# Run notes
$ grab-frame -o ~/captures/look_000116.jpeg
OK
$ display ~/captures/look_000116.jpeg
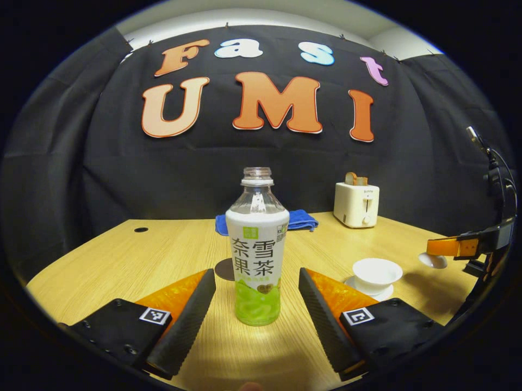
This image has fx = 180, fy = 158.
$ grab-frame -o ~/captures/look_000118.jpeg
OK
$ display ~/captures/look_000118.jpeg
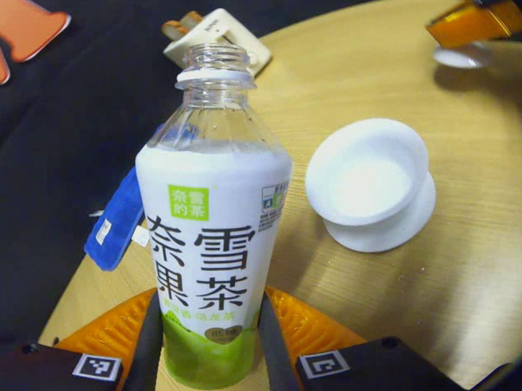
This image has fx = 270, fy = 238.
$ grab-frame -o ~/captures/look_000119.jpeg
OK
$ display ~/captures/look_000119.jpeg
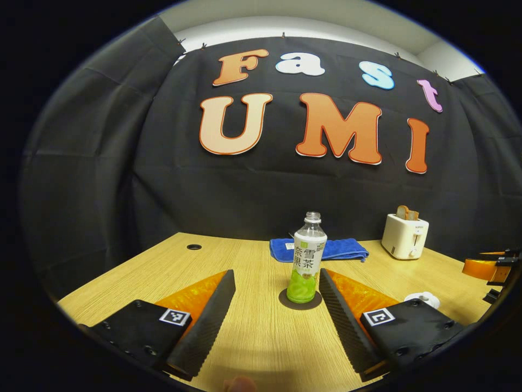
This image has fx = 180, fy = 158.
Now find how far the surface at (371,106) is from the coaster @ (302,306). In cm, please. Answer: 28.8
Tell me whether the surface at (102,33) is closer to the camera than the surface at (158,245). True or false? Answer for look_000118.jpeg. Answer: false
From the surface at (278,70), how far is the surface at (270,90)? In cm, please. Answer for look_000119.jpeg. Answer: 5.5
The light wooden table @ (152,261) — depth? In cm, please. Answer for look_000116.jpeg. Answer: 30.9
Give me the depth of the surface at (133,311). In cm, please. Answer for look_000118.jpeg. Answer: 10.2
